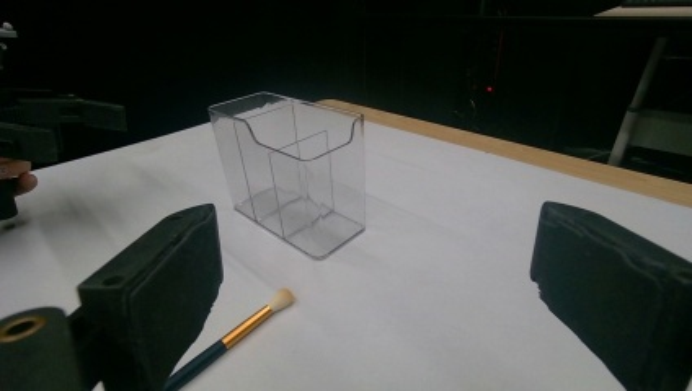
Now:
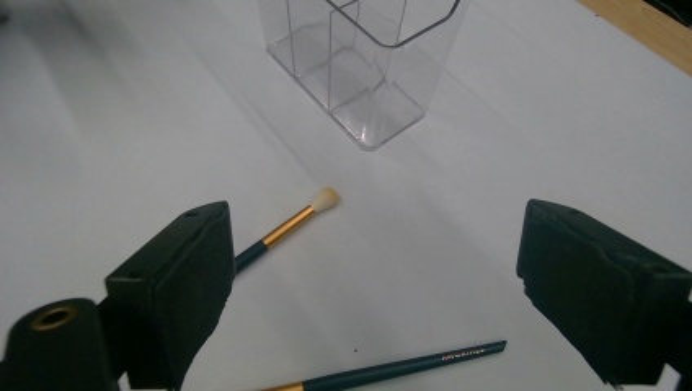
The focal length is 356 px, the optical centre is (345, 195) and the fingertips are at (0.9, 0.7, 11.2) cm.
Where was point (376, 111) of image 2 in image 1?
[321, 231]
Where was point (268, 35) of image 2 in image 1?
[234, 198]
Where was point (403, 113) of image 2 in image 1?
[346, 229]
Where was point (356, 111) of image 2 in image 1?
[306, 234]
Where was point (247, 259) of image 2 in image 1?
[206, 359]
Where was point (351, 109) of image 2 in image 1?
[303, 234]
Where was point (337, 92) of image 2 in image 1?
[290, 224]
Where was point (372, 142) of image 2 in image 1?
[321, 253]
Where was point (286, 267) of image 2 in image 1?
[244, 364]
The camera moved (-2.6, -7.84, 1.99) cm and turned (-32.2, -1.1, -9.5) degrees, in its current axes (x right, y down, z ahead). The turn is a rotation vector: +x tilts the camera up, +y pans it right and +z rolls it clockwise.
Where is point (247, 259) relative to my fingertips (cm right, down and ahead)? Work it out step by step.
Same point in image 1: (206, 359)
Lens distortion: small
Corrected for the turn = (206, 359) rotated by (32.2, 1.1, 9.5) degrees = (216, 126)
Disparity in y = 126 - 259 = -133 px
Pixels from centre = 126 - 195 = -69 px
Depth = (focal length × move down - pixels from centre × move ahead) / disparity = (356 × (-7.84) - (-69) × 1.99) / (-133) = (-2791.04 - (-137.31)) / (-133) = -2653.73 / (-133) = 20.0 cm
Right of the camera = (x - centre x) × depth / focal length = (247 - 345) × 20.0 / 356 = -5.5 cm
Down from the camera = (y - centre y) × depth / focal length = (259 - 195) × 20.0 / 356 = 3.6 cm
From the fingertips = (right, down, depth) - fingertips = (-5.5, 3.6, 20.0) - (0.9, 0.7, 11.2) = (-6.4, 2.9, 8.8) cm
Is that point where the fingertips would close? no
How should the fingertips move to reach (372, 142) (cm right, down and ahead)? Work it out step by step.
Same point in image 1: (321, 253)
Lens distortion: small
Corrected for the turn = (321, 253) rotated by (32.2, 1.1, 9.5) degrees = (334, 41)
Disparity in y = 41 - 142 = -101 px
Pixels from centre = 41 - 195 = -154 px
Depth = (focal length × move down - pixels from centre × move ahead) / disparity = (356 × (-7.84) - (-154) × 1.99) / (-101) = (-2791.04 - (-306.46)) / (-101) = -2484.58 / (-101) = 24.6 cm
Right of the camera = (x - centre x) × depth / focal length = (372 - 345) × 24.6 / 356 = 1.9 cm
Down from the camera = (y - centre y) × depth / focal length = (142 - 195) × 24.6 / 356 = -3.7 cm
From the fingertips = (right, down, depth) - fingertips = (1.9, -3.7, 24.6) - (0.9, 0.7, 11.2) = (1.0, -4.4, 13.4) cm
Is that point where the fingertips would close? no
